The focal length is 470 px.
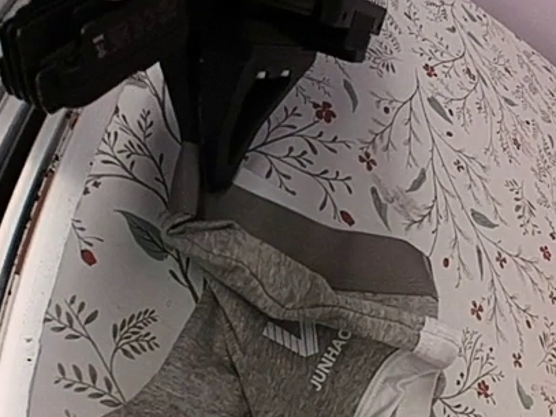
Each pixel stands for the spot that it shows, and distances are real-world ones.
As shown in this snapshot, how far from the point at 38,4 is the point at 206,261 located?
0.441 ft

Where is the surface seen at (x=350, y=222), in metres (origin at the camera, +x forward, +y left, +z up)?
(0.287, -0.045, -0.008)

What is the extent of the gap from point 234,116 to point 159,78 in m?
0.109

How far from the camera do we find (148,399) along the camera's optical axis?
0.186 meters

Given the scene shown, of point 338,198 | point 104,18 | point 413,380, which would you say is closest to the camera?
point 104,18

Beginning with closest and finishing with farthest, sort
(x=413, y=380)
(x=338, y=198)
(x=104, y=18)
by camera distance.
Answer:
(x=104, y=18) < (x=413, y=380) < (x=338, y=198)

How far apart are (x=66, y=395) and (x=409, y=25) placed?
44.2 centimetres

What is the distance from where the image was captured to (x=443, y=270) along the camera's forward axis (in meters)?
0.306

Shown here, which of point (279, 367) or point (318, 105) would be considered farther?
point (318, 105)

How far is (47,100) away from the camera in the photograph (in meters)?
0.103

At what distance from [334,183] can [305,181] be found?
21 millimetres

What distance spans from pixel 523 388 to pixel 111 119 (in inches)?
13.01

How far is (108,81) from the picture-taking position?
11.1 cm

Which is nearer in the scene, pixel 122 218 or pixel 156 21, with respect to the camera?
pixel 156 21

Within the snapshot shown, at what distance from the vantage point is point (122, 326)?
0.198 m

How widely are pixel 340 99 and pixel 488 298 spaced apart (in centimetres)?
18.5

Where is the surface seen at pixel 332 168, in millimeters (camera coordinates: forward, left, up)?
(300, -35, 26)

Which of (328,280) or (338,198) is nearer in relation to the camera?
(328,280)

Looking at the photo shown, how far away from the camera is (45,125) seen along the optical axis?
0.749 feet

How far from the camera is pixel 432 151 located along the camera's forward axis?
1.185ft

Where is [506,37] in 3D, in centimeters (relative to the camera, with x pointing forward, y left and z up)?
(58.3, -32.2, 25.0)

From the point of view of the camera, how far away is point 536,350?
0.317 metres

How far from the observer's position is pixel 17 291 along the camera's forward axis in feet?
0.608
